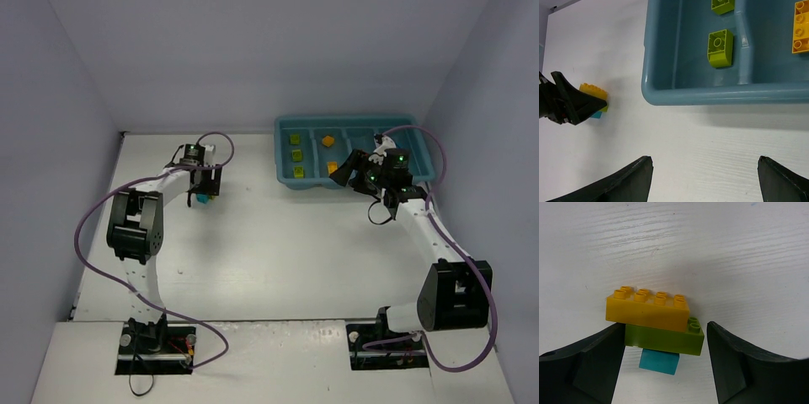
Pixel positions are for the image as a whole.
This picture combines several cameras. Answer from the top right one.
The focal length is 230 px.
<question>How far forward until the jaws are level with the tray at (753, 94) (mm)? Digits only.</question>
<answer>92</answer>
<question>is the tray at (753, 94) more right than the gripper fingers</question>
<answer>Yes</answer>
